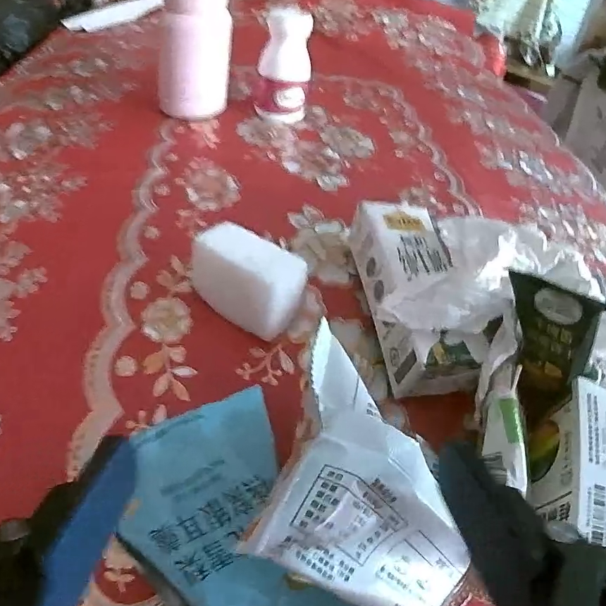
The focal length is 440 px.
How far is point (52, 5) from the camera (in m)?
0.672
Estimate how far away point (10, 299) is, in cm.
22.8
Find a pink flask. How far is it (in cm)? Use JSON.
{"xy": [193, 35], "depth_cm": 30.2}
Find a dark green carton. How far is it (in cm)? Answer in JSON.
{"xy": [553, 337], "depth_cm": 17.1}
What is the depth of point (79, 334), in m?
0.220
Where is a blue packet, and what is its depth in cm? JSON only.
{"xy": [208, 535], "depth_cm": 15.1}
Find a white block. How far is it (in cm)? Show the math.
Location: (250, 277)
Endpoints: (191, 250), (298, 308)
Size in the image = √((298 - 191)² + (308 - 250)²) = 122 px
Real size ≈ 6.3 cm
Distance from the camera = focal length · real size / size in the image = 440 · 6.3 / 122 = 22.7 cm
